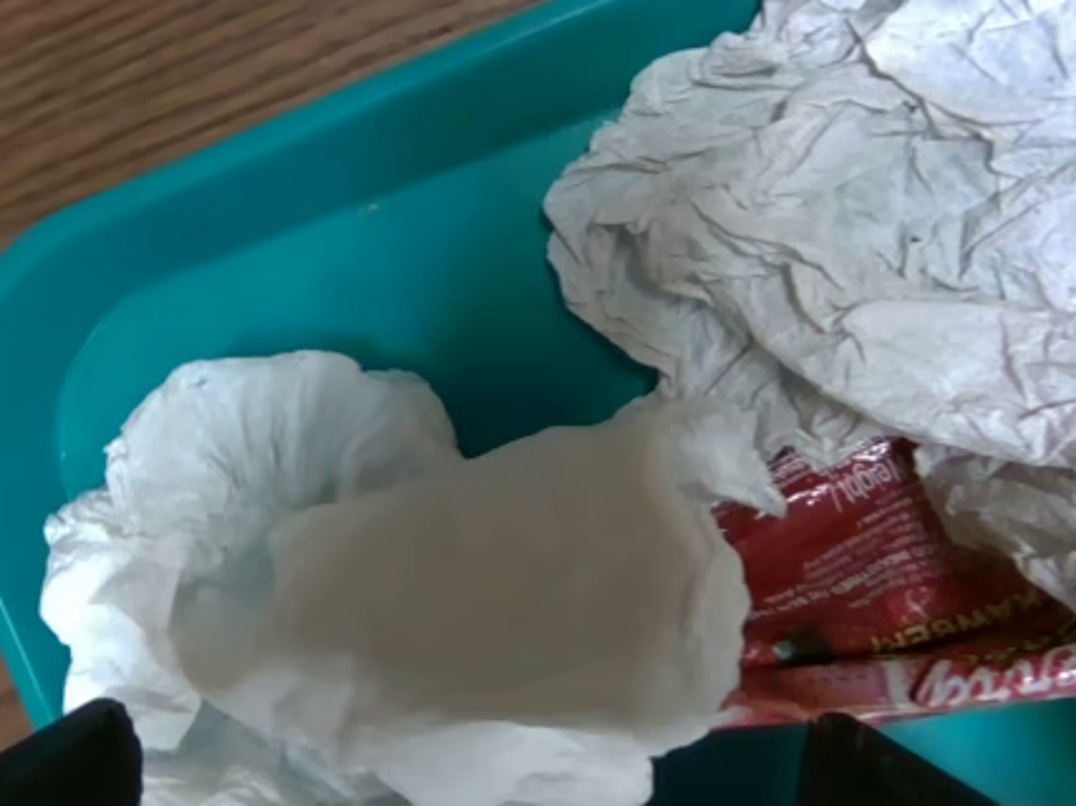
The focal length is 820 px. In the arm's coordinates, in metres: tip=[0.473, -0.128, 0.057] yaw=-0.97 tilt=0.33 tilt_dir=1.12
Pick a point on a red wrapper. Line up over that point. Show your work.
Red wrapper: pixel (903, 625)
Spot straight below the gripper: (484, 686)
Error right in the image ≈ 0.059 m
Error up in the image ≈ 0.005 m
Image right, in the arm's axes = (cos(yaw), sin(yaw)) = (cos(-0.97), sin(-0.97)) = (0.565, -0.825)
Image up, in the arm's axes = (-sin(yaw), cos(yaw)) = (0.825, 0.565)
Move = error right × image right + error up × image up = 0.059 × (0.565, -0.825) + 0.005 × (0.825, 0.565) = (0.037, -0.046) m
New position = tip + move = (0.473, -0.128) + (0.037, -0.046) = (0.510, -0.174) m
Distance to move = √(0.037² + (-0.046)²) = 0.059 m
Already lined up (within 0.02 m)? 0.059 ≥ 0.02, so no
